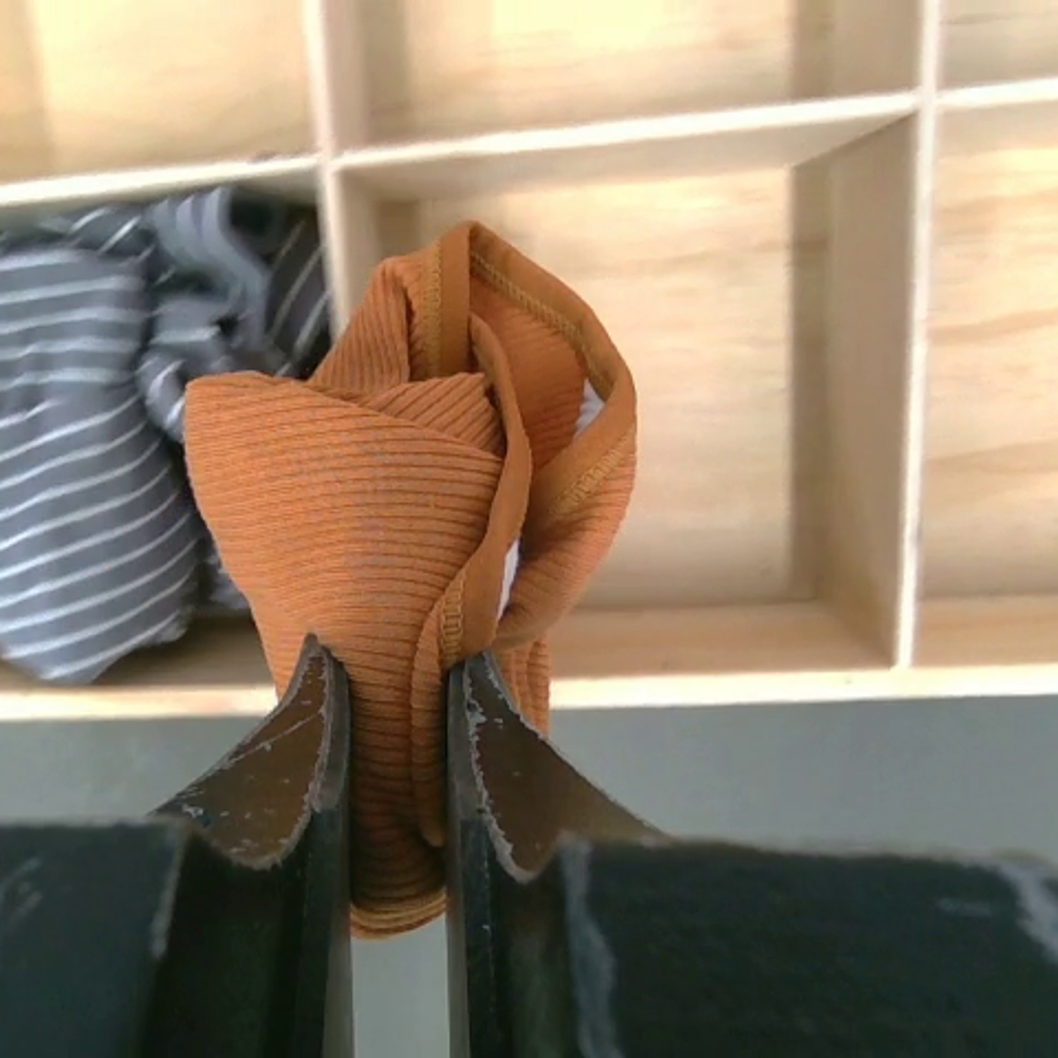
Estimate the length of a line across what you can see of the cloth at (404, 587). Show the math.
Real size ≈ 6.1 cm
Opposite edges: (263, 640), (625, 506)
Size in the image = √((625 − 263)² + (640 − 506)²) = 386 px
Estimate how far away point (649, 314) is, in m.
0.209
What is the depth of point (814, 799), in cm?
23.6
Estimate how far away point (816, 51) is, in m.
0.193
